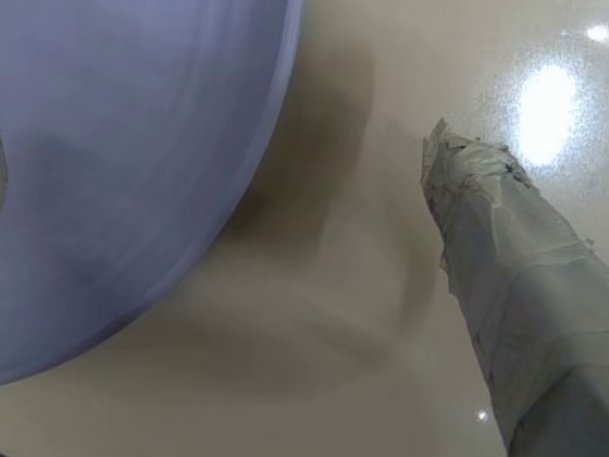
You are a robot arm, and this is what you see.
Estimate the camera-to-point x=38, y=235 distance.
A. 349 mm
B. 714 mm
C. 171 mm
C
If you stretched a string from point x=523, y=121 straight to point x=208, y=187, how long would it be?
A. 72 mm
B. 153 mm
A
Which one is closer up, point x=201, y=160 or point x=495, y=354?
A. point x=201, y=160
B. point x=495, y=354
B
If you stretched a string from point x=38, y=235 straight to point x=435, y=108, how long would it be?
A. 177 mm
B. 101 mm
B
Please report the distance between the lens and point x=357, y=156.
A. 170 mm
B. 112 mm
A
